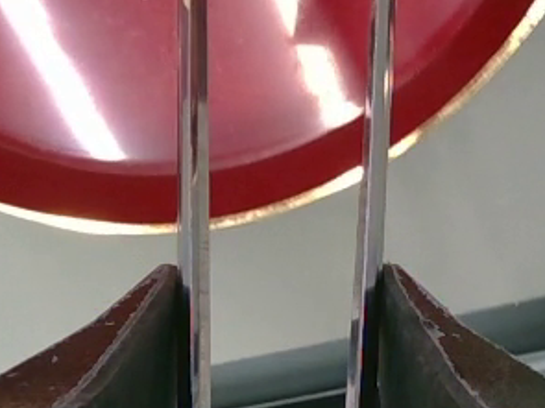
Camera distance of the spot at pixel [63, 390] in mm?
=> I'd estimate 84mm.
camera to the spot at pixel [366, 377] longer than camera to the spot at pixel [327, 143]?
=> no
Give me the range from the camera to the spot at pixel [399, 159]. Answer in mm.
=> The spot at pixel [399, 159] sits about 253mm away.
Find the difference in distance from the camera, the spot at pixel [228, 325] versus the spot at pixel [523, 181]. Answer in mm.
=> 51mm, approximately.
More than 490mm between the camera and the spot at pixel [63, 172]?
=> no
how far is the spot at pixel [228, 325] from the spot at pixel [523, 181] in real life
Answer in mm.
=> 131mm
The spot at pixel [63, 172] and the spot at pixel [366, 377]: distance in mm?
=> That's roughly 156mm.
